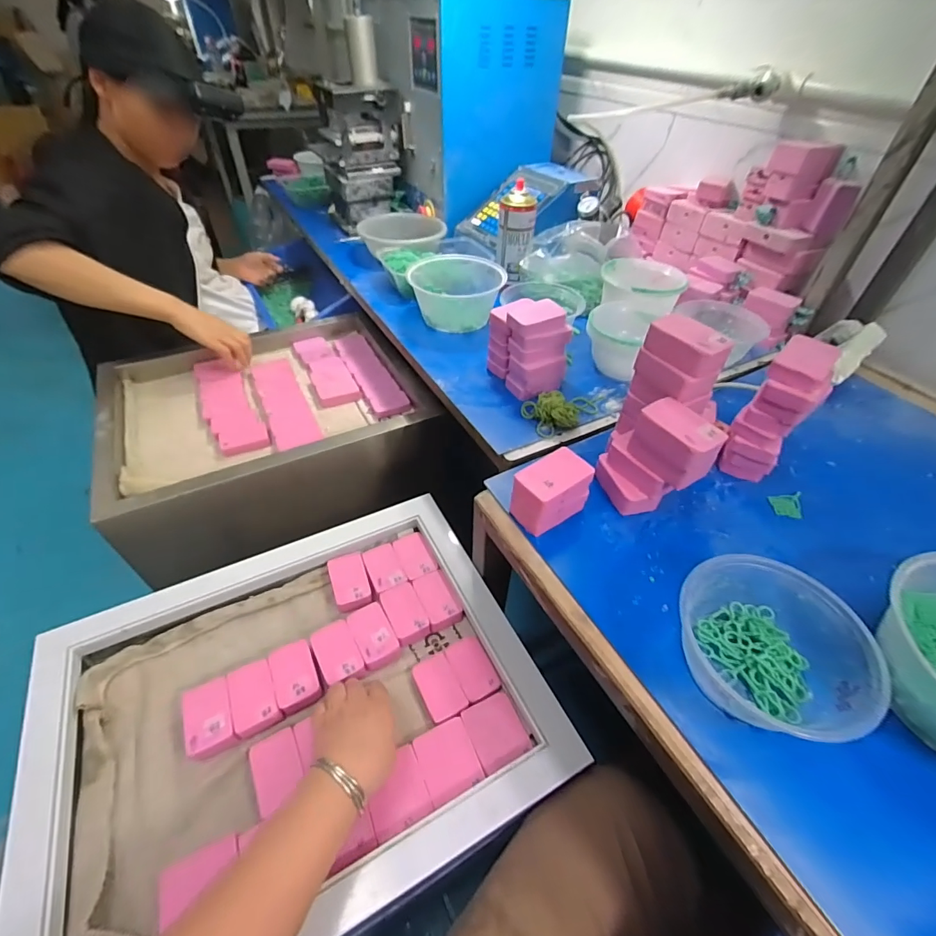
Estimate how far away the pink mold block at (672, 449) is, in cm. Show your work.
Edge pixels: (636, 418), (711, 467)
Physical size ≈ 8.9 cm
Size in pixels = √((711 - 636)² + (467 - 418)²) = 90 px
Focal length ≈ 450 px
Depth = focal length × physical size / size in pixels = 450 × 8.9 / 90 = 44.5 cm
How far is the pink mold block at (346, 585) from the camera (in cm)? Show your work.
Edge pixels: (341, 555), (357, 608)
Physical size ≈ 7.6 cm
Size in pixels = √((357 - 341)² + (608 - 555)²) = 55 px
Depth = focal length × physical size / size in pixels = 450 × 7.6 / 55 = 62.2 cm
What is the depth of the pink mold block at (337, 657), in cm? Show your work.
Edge pixels: (324, 626), (346, 679)
Physical size ≈ 7.0 cm
Size in pixels = √((346 - 324)² + (679 - 626)²) = 57 px
Depth = focal length × physical size / size in pixels = 450 × 7.0 / 57 = 55.3 cm
